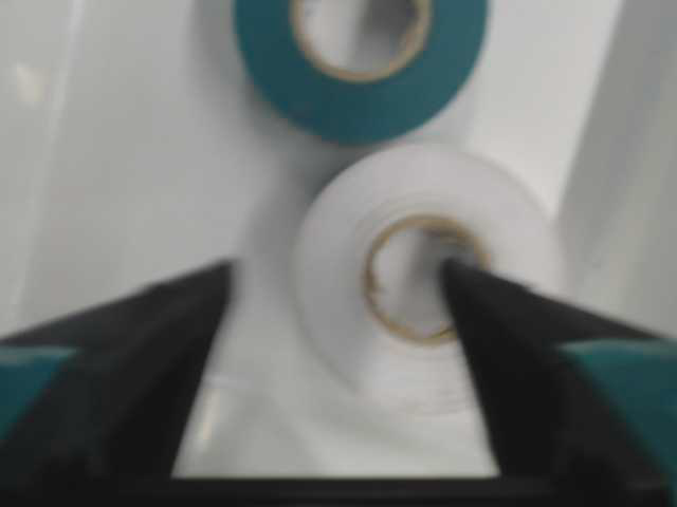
**Question:** closer to camera: pixel (x=394, y=158) or pixel (x=132, y=358)? Tell me briefly.
**Answer:** Looks like pixel (x=132, y=358).

**Question:** closer to camera: pixel (x=656, y=170) or pixel (x=572, y=364)? Tell me briefly.
**Answer:** Looks like pixel (x=572, y=364).

**Question:** Estimate the camera's range to pixel (x=310, y=352). Give it in millimetres. Tell me briefly.
**Answer:** About 218 millimetres.

**Question:** What's the distance from my viewpoint to pixel (x=507, y=114) (millimetres)? Tell me briefly.
**Answer:** 207 millimetres.

**Question:** how far away is pixel (x=33, y=137) from the camera in this shot
Give it in millimetres. Answer in a sentence.
**Answer:** I'd estimate 209 millimetres.

**Question:** Not the pixel distance, the real one: how far is pixel (x=572, y=364) from pixel (x=394, y=158) (millimetres)? Answer in a sentence.
**Answer:** I'd say 107 millimetres.

